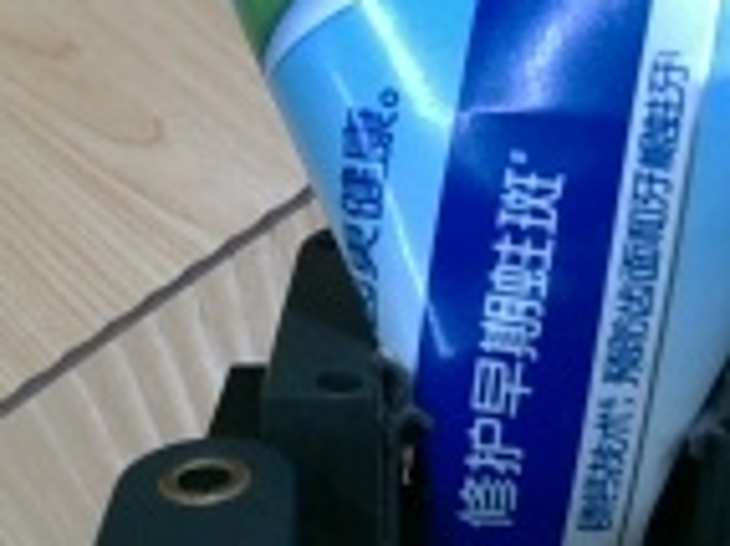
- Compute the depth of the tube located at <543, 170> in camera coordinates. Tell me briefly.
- Measured from the camera, the tube located at <543, 170> is 7.6 centimetres away.
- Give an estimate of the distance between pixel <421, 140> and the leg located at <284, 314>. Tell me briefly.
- I can't find the leg in this picture.
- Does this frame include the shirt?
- no
